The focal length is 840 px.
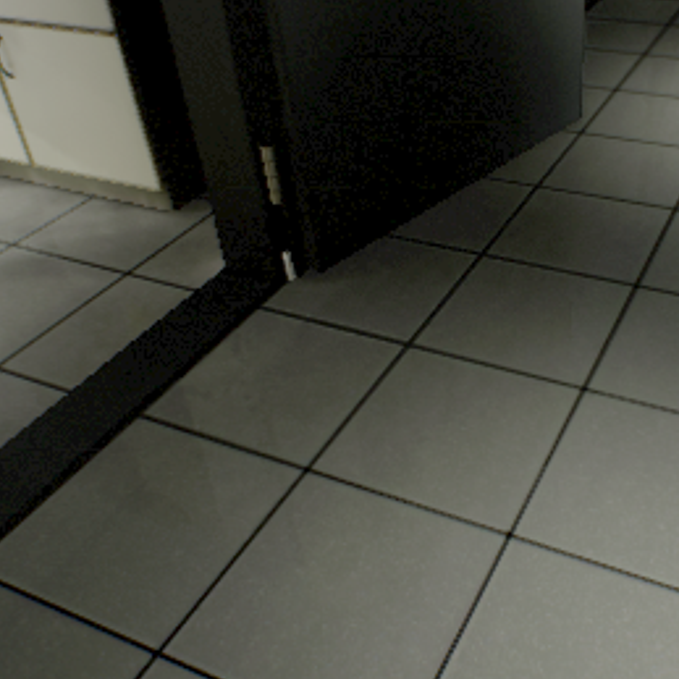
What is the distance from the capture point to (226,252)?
266 centimetres

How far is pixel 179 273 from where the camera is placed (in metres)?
2.75

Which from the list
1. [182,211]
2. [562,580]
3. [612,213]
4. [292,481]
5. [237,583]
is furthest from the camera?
[182,211]

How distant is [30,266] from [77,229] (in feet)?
0.79

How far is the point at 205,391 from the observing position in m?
2.26

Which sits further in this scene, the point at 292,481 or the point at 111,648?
the point at 292,481

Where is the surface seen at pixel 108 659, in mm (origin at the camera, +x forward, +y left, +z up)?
(1668, 408, -586)

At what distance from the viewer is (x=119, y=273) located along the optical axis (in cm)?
279

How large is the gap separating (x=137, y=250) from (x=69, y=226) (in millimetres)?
344

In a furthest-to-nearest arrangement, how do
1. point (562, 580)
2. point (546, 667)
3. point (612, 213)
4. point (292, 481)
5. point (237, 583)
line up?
point (612, 213) → point (292, 481) → point (237, 583) → point (562, 580) → point (546, 667)

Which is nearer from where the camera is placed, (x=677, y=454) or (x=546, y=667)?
(x=546, y=667)

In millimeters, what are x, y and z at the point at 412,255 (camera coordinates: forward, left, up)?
(2663, -248, 272)

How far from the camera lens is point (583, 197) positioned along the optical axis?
2.83m

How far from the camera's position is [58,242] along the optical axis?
3.01 metres

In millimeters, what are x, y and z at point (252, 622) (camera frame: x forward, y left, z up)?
(1676, 150, -537)

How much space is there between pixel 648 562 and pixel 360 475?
0.66 m

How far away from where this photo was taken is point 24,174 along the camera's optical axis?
342 centimetres

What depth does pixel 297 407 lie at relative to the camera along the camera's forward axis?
7.07 feet

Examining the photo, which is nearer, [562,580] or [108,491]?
[562,580]

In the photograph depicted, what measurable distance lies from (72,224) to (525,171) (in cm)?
162

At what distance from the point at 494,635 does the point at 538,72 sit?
2135 mm

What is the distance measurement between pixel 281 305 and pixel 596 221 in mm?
1071

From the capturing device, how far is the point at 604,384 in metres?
2.05
